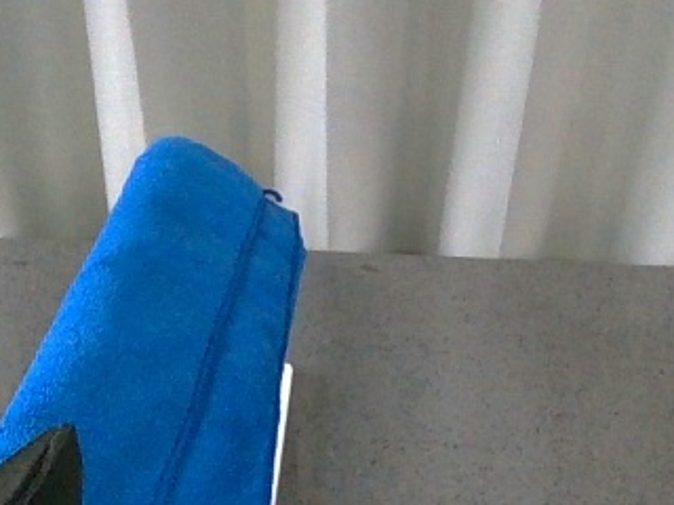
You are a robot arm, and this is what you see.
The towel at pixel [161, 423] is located 0.233 m from the end effector's fingertips.
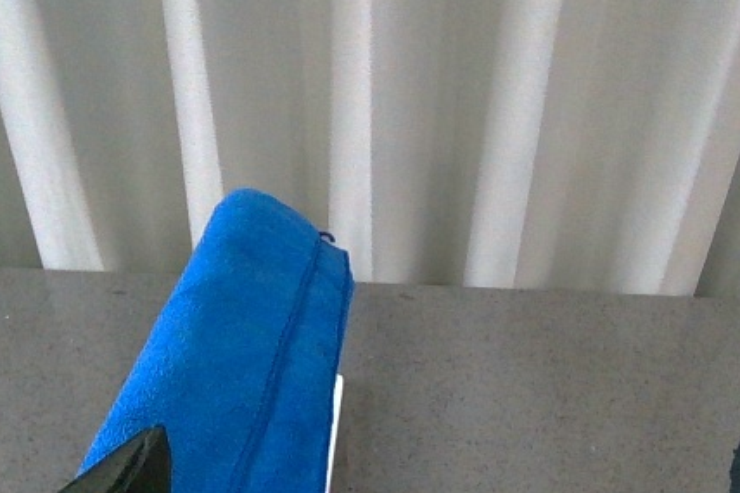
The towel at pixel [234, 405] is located 0.239 m from the end effector's fingertips.
